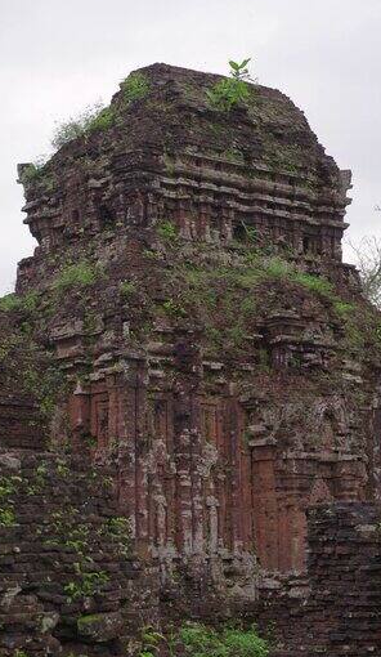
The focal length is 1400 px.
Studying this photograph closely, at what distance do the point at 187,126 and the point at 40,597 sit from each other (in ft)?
53.1

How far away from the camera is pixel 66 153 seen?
1020 inches

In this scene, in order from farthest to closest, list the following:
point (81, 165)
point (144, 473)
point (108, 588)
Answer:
point (81, 165) → point (144, 473) → point (108, 588)

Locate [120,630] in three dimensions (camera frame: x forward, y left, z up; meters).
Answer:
(9.99, 0.50, -2.15)

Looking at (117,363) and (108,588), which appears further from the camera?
(117,363)

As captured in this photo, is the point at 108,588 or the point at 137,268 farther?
the point at 137,268

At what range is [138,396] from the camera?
21662mm

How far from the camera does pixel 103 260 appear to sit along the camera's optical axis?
2365cm

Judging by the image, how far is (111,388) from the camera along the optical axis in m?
21.9

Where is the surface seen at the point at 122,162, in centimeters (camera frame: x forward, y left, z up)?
(2401, 115, 282)

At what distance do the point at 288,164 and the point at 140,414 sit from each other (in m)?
7.06

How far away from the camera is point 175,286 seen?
23.0 metres

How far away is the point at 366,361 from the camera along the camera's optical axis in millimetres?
25580

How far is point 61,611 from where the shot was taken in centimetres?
975

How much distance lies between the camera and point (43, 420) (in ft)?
73.3

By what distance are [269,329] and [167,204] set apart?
279cm

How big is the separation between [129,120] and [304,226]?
13.3 ft

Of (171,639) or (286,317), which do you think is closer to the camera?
(171,639)

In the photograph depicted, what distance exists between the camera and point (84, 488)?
10.8m

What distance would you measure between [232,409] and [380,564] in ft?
23.5

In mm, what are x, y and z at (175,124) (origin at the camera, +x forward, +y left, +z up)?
(24670, 259, 3571)

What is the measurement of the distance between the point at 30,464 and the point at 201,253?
14.0 m

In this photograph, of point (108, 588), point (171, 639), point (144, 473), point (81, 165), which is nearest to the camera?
point (108, 588)
